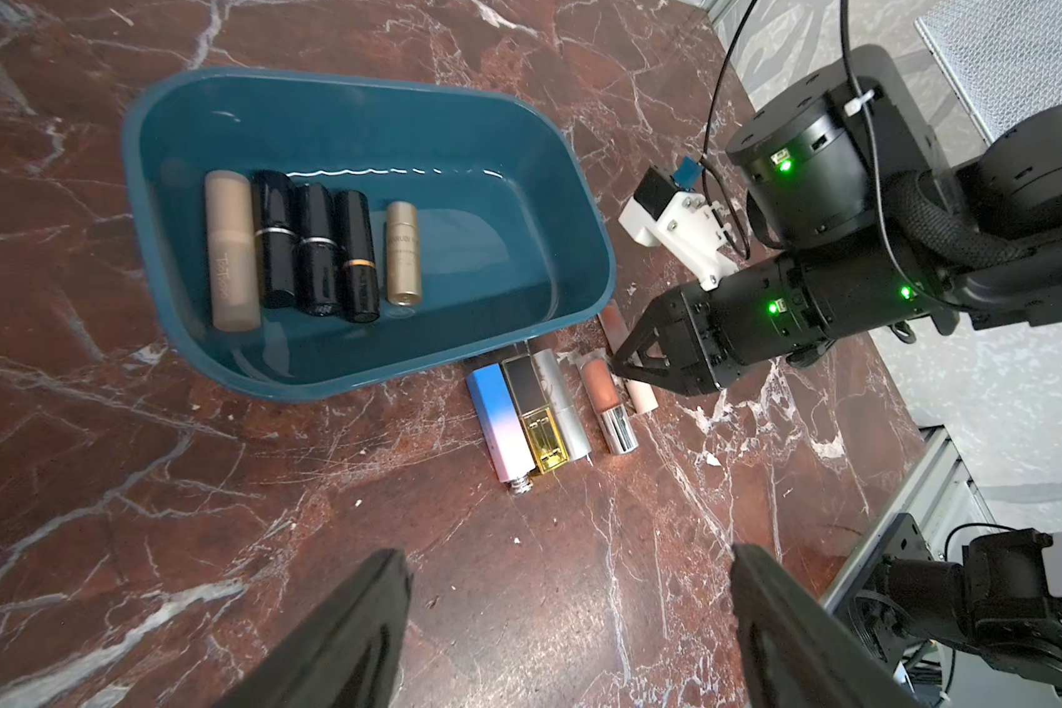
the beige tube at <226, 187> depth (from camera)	23 cm
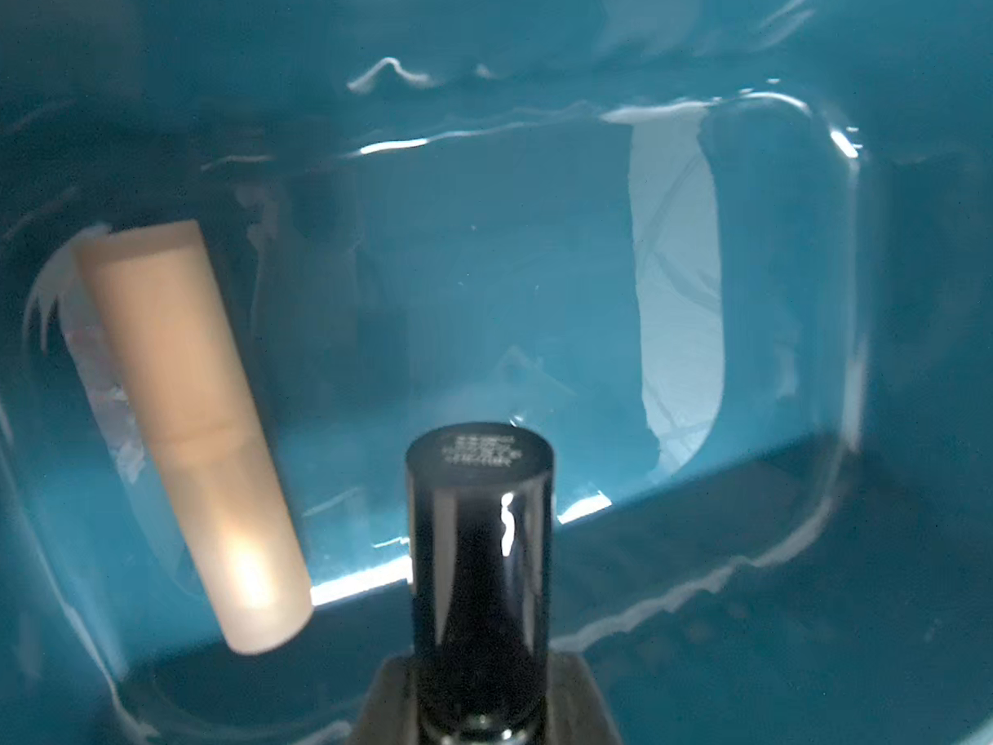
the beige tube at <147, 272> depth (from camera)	9 cm
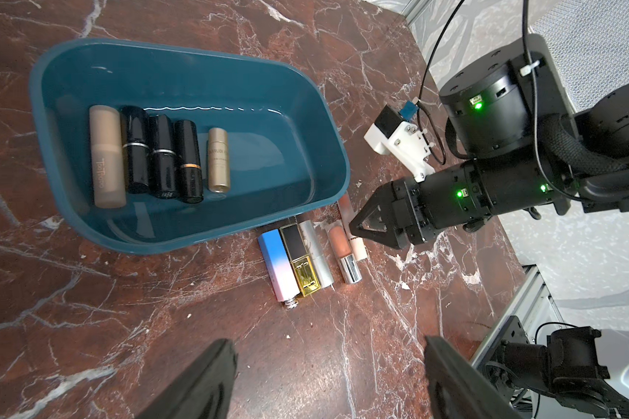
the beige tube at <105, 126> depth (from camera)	21 cm
